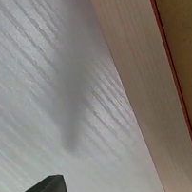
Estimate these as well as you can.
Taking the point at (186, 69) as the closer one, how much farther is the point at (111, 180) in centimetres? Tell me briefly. 4.0 cm, approximately.
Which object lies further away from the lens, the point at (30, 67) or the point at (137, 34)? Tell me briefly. The farther one is the point at (30, 67).
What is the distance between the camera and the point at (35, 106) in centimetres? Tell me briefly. Roughly 14.5 cm from the viewpoint.
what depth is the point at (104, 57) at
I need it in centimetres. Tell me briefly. It's 12.9 cm away.
